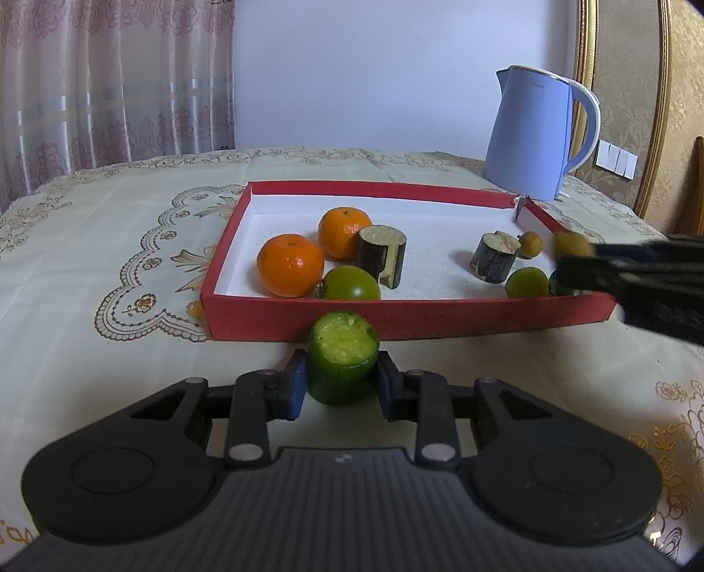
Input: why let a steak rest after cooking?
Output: Resting lets the juices settle back into the meat so fewer run out when you cut it.
Input: As seen in the photo, which lies farther from the camera: the green tomato located at (352,284) or the spot at (423,529)? Answer in a sentence.
Output: Out of the green tomato located at (352,284) and the spot at (423,529), the one further from the camera is the green tomato located at (352,284).
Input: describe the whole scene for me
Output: A black gripper holds a green cut vegetable chunk over a table with a patterned cloth. Just behind it is a shallow white box with a red rim, holding two oranges, some round green fruits and dark-skinned cut pieces. A light blue kettle stands behind the box, with a curtain at the back left and a second dark gripper-like device at the right edge.
Input: Tell me which of the spot at (218,439) and the blue kettle located at (535,139) is more distant from the lens. Answer in a sentence.
Output: Of the spot at (218,439) and the blue kettle located at (535,139), the camera is farther from the blue kettle located at (535,139).
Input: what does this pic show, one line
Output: A robot gripper holding a green vegetable chunk in front of a red-rimmed box of fruit and cut vegetables, with a blue kettle behind it.
Input: Depth difference? the spot at (416,50) vs. the spot at (130,119). Answer in a sentence.
Output: Measured from the camera, the spot at (416,50) sits behind the spot at (130,119) by 175 mm.
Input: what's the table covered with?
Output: A pale cream tablecloth with a gold and brown floral pattern.
Input: depth from camera for the green cucumber chunk located at (343,355)
Answer in a sentence.
Output: From the lens, the green cucumber chunk located at (343,355) is about 135 mm away.
